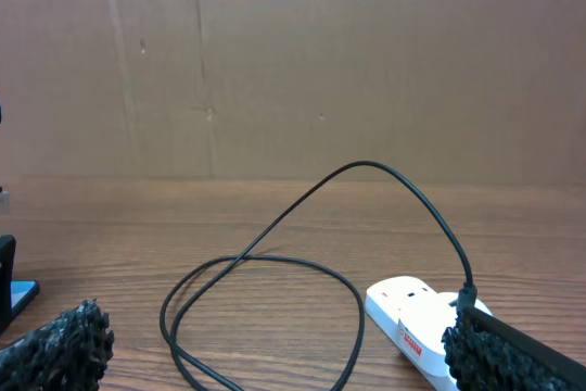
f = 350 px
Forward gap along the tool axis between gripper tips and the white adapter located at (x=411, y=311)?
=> About 14.2 centimeters.
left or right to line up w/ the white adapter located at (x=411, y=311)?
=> Right.
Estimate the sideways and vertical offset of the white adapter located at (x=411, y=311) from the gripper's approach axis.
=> 9.9 centimeters to the right, then 12.7 centimeters down.
